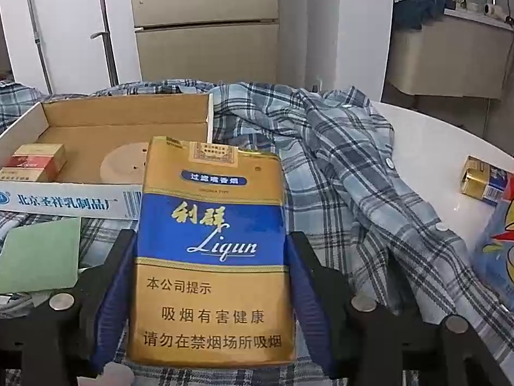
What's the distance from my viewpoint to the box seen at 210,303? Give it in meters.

I'd say 0.097 meters.

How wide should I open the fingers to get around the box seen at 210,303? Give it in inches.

About 1.9 inches across.

